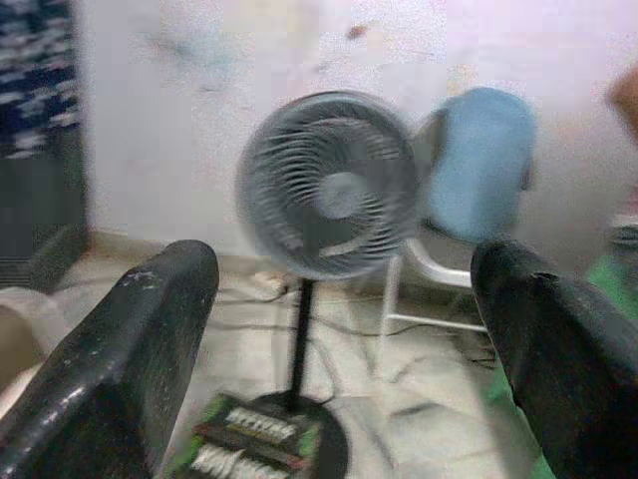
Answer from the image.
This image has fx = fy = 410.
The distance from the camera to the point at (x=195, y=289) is 3 inches.
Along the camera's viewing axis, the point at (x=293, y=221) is 22 inches out.
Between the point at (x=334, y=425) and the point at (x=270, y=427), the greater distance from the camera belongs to the point at (x=334, y=425).
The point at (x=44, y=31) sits 32 inches from the camera.
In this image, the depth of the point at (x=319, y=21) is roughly 42 inches.
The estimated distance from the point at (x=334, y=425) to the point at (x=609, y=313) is 38 inches.
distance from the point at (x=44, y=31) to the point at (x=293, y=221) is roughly 28 inches
